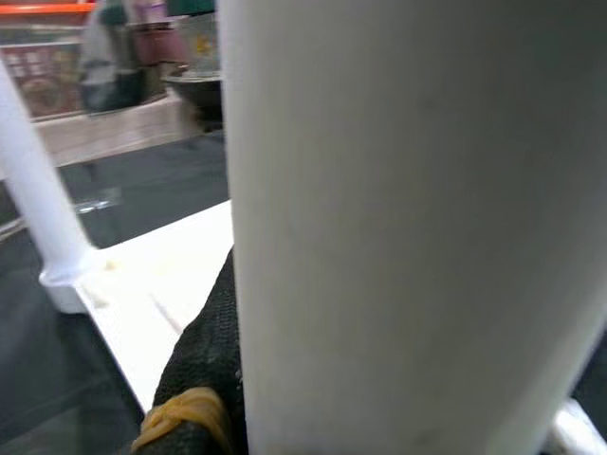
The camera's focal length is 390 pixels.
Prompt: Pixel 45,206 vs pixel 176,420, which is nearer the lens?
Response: pixel 176,420

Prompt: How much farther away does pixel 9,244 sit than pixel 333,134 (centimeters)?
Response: 41.1 centimetres

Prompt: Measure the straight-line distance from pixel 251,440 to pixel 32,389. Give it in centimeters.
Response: 29.3 centimetres

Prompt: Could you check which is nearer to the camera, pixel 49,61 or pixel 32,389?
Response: pixel 32,389

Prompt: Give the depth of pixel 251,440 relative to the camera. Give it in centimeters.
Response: 6.5 centimetres

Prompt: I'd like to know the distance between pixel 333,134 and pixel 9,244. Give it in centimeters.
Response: 54.6 centimetres

